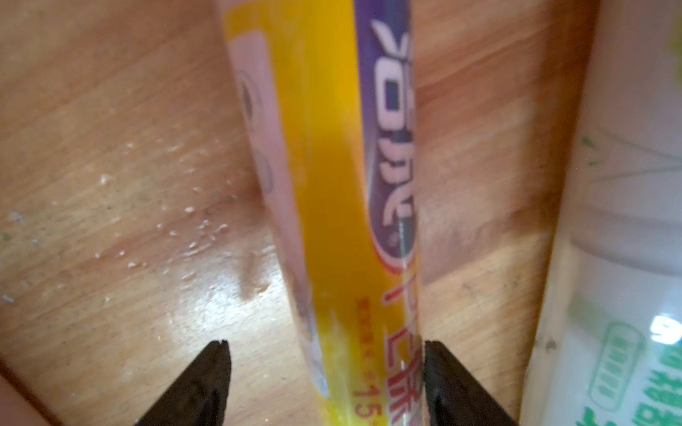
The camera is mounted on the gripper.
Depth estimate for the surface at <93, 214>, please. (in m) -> I'd estimate 0.092 m.
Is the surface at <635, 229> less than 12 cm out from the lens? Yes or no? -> Yes.
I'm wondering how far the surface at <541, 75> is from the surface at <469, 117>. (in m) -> Somewhere around 0.024 m.
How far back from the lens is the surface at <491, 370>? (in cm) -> 13.8 cm.
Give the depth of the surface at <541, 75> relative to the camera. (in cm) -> About 8.7 cm from the camera.
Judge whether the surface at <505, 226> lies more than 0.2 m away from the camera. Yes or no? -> No.
